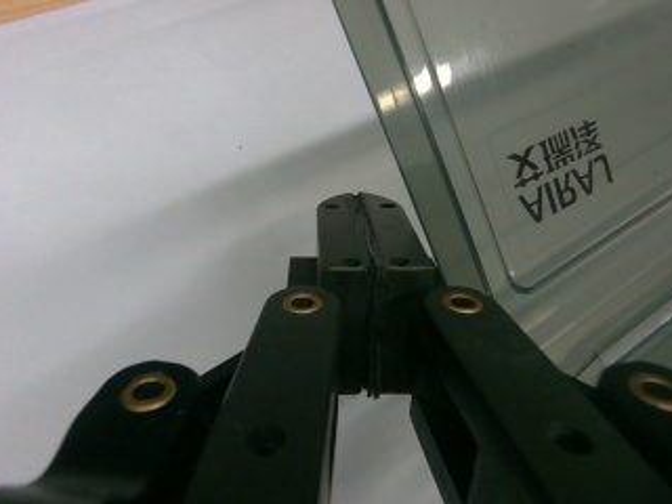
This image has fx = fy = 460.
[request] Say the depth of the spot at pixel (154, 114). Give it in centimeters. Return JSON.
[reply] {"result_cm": 14.4}
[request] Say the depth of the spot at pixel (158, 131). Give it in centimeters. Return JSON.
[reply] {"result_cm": 14.2}
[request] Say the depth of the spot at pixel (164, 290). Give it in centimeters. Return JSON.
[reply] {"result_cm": 12.2}
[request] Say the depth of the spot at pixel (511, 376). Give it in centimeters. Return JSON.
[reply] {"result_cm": 6.1}
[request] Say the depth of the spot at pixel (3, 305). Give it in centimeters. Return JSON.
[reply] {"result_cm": 11.3}
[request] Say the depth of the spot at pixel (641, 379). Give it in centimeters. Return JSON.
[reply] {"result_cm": 6.3}
